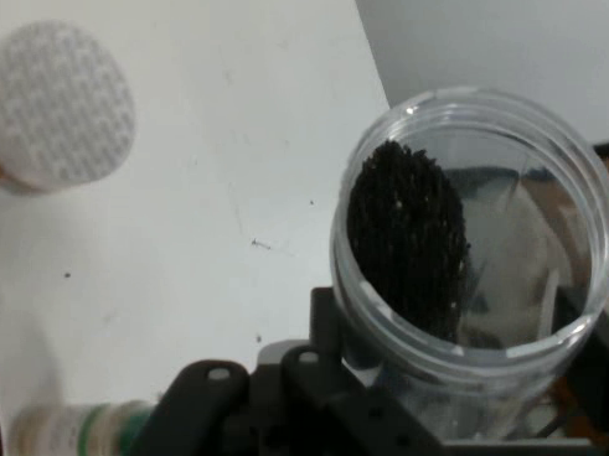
Q1. I need to know if the white perforated lid at 53,104 is closer than 20 cm to the camera.
A1. no

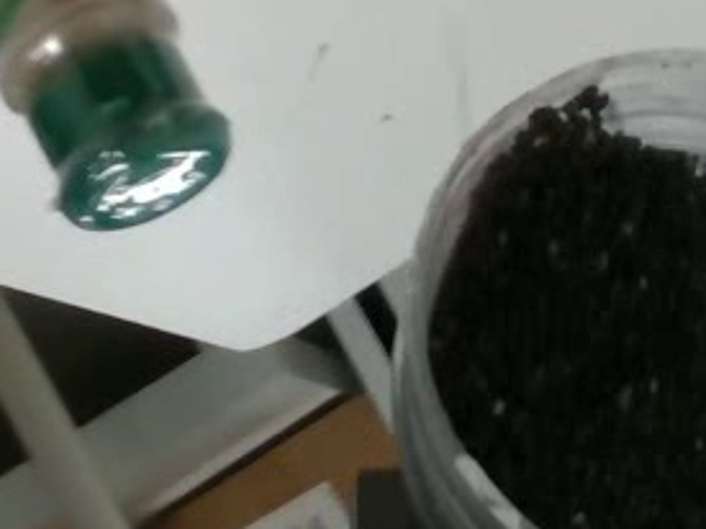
Q2. I need to know if pixel 234,209 is closer than 40 cm to the camera.
A2. no

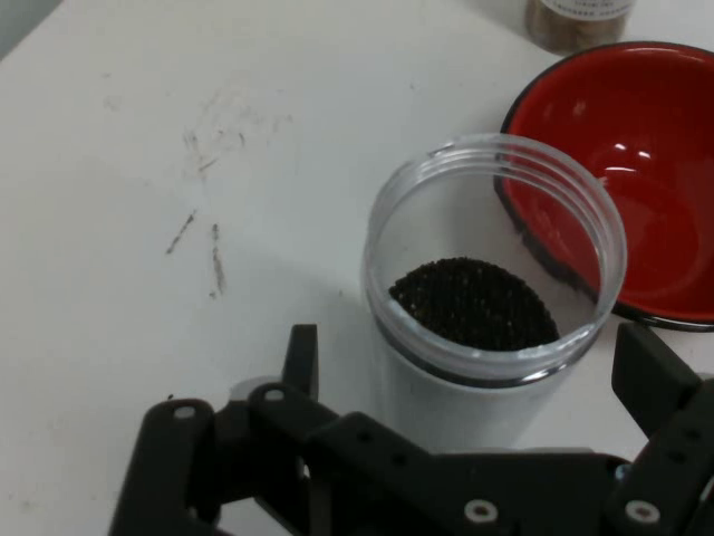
Q3. I need to know if pixel 218,53 is closer than 70 cm to the camera.
A3. yes

